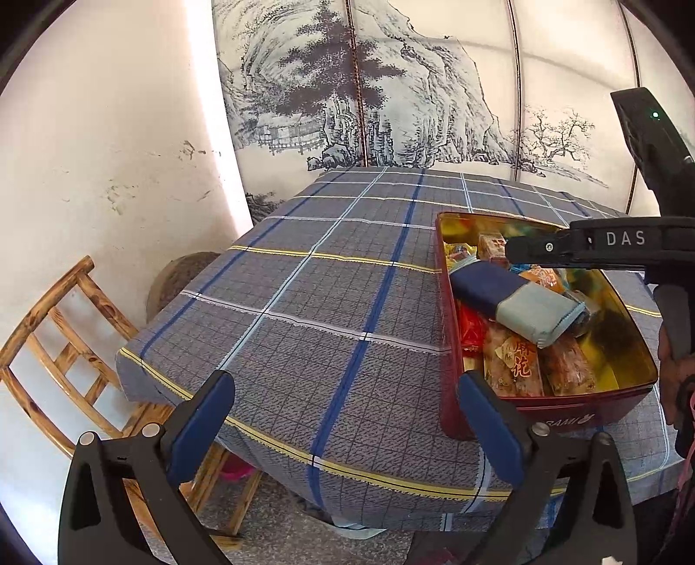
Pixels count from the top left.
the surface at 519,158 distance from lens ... 0.631 m
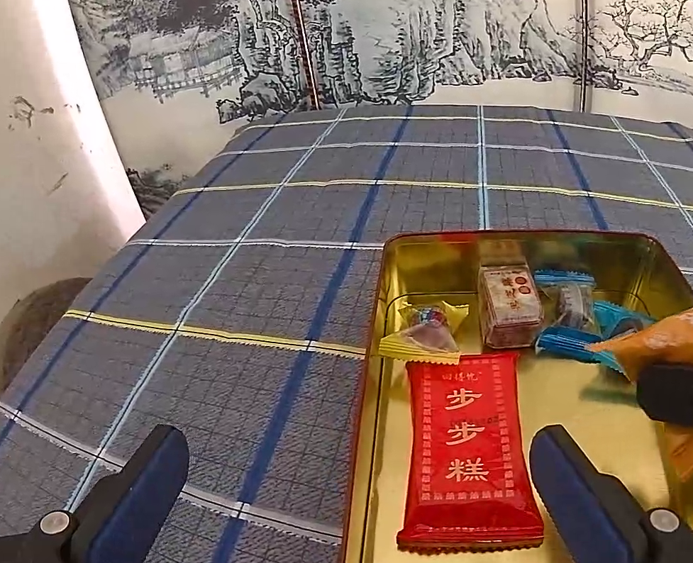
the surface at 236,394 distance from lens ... 0.245 m
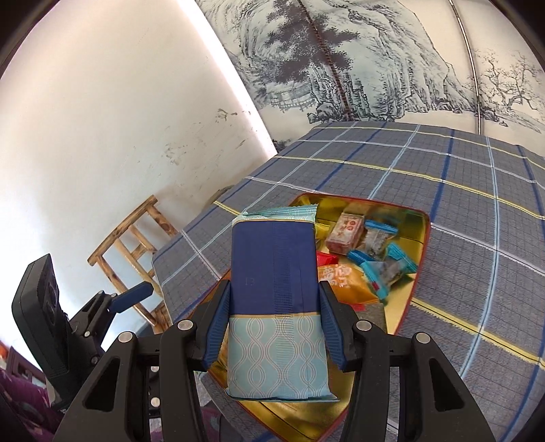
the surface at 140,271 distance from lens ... 0.724 m
